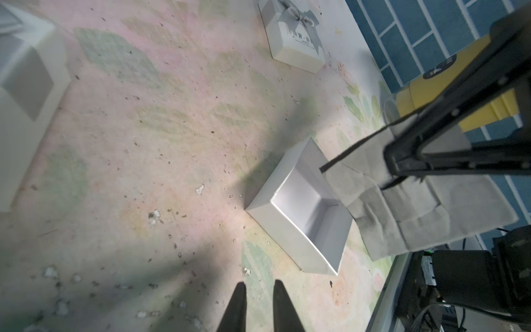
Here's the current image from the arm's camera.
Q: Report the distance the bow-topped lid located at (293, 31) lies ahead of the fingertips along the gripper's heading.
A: 18.8cm in the pointing direction.
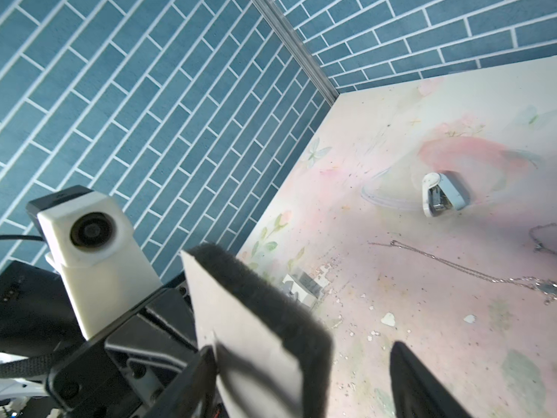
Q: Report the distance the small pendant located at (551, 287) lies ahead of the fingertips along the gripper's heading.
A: 14.4cm in the pointing direction.
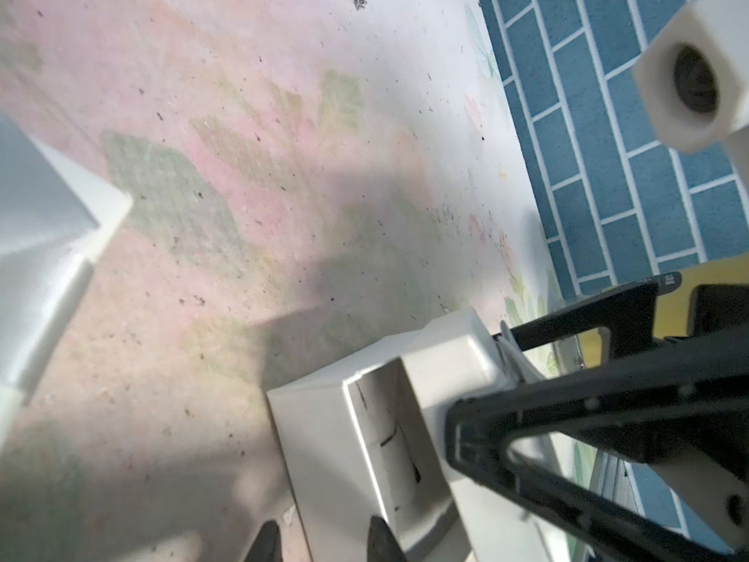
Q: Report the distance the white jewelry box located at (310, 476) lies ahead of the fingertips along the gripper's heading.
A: 1.4cm in the pointing direction.
